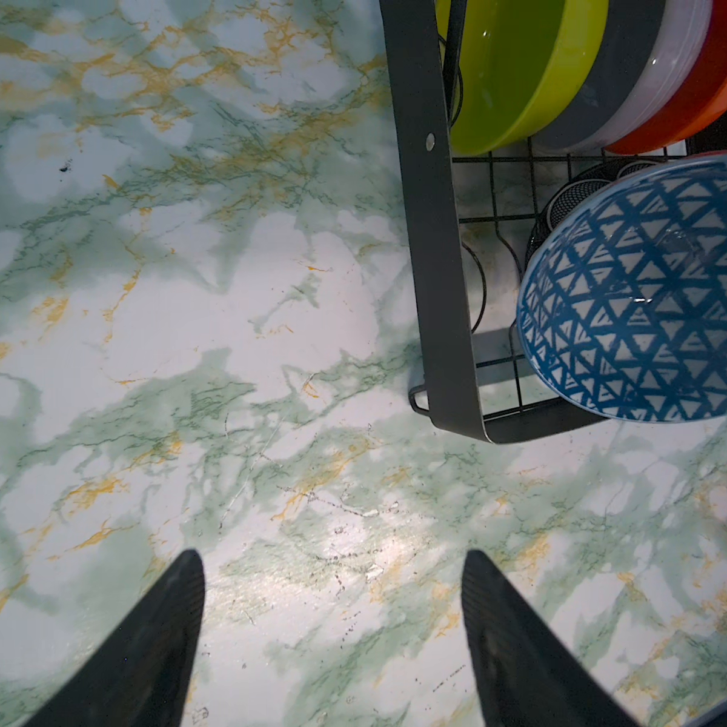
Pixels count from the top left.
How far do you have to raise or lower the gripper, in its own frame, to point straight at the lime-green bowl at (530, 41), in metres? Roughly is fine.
up by 0.12 metres
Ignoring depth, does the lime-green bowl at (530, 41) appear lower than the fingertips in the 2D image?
no
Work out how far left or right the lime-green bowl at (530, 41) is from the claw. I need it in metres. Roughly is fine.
right by 0.11 metres
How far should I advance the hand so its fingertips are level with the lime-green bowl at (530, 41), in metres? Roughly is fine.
0.20 metres
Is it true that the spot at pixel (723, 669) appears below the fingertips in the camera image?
yes
